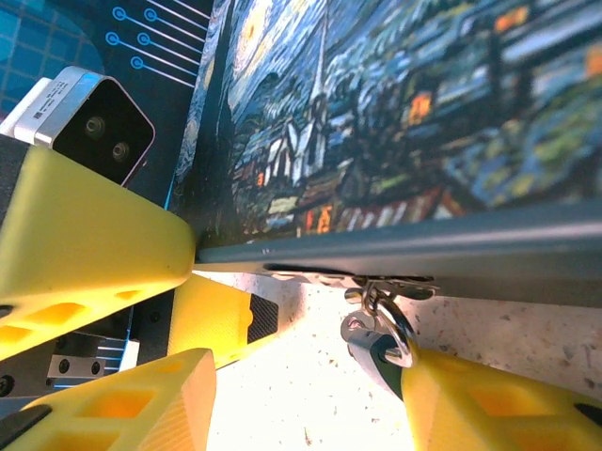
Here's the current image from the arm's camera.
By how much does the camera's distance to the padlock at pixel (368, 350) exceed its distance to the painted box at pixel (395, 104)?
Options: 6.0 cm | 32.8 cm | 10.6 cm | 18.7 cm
6.0 cm
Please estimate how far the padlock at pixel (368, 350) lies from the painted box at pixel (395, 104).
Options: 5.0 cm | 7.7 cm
7.7 cm
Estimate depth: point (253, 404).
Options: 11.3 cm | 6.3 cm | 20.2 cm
20.2 cm
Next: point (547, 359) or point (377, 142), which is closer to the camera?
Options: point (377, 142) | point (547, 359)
point (377, 142)
